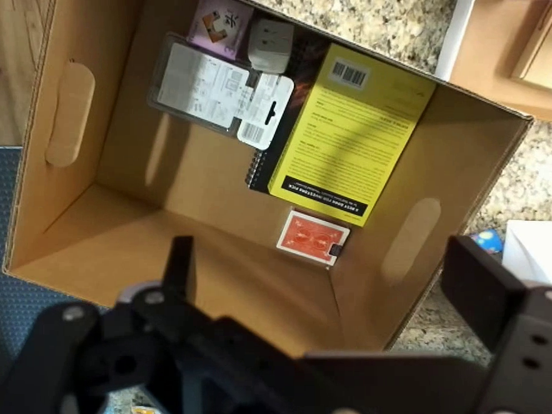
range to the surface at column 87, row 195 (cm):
61.5
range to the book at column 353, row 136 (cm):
59.7
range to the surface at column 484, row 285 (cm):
14.2
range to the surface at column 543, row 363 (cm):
9.1
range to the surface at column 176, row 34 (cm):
55.7
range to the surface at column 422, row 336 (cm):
66.5
